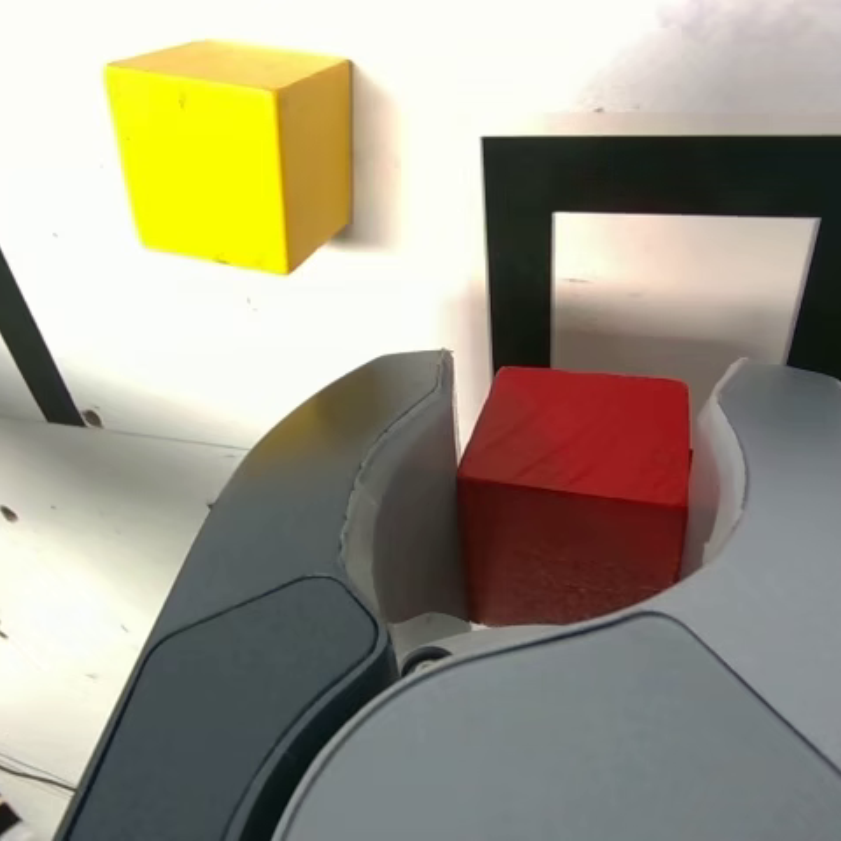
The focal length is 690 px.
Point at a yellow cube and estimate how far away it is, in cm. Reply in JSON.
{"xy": [233, 130], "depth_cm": 14.1}
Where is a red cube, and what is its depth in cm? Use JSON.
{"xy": [559, 538], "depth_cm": 12.2}
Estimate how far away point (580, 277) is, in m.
0.18
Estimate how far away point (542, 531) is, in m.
0.12
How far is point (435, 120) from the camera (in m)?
0.17
